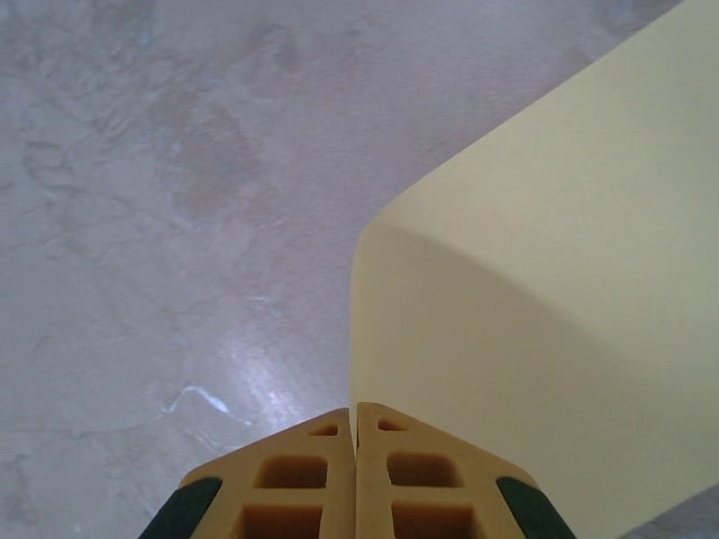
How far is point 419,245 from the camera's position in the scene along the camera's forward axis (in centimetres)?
14.4

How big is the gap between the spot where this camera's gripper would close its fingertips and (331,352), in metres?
0.057

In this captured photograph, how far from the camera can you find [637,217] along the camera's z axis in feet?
0.399

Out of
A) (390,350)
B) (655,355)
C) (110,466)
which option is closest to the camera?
(655,355)

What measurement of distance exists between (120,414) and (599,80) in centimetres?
20.8

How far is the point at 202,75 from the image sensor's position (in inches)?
7.50

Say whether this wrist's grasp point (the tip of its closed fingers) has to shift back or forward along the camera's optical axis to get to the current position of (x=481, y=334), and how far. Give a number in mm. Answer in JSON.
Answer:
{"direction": "forward", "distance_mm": 37}

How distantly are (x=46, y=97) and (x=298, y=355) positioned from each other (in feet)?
0.636

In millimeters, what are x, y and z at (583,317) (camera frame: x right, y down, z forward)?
(63, 14, 121)

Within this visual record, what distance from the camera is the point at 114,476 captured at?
0.169 m

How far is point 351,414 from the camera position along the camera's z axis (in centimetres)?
8.6

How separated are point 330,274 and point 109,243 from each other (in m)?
0.106

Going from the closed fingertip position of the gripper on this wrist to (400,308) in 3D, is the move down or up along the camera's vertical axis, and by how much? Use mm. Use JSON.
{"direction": "up", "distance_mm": 21}

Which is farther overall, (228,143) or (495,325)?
(228,143)

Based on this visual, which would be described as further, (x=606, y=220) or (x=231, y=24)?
(x=231, y=24)

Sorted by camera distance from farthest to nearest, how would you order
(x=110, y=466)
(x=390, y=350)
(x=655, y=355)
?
1. (x=110, y=466)
2. (x=390, y=350)
3. (x=655, y=355)

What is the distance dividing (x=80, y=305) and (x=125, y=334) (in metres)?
0.029

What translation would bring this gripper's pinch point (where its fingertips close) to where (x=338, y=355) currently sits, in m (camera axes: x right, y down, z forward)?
(-0.007, -0.004, 0.054)

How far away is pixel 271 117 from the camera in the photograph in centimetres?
17.5

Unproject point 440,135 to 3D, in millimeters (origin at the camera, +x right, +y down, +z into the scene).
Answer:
(29, -45, 150)

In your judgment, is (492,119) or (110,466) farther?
(110,466)

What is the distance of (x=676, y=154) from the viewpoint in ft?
0.401

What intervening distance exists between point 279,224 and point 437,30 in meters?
0.090

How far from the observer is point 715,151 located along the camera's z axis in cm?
11.8

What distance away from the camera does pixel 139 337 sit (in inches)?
6.96

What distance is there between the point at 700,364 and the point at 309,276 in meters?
0.114

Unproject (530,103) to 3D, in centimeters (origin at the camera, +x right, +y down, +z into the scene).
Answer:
(5.6, -5.3, 14.2)
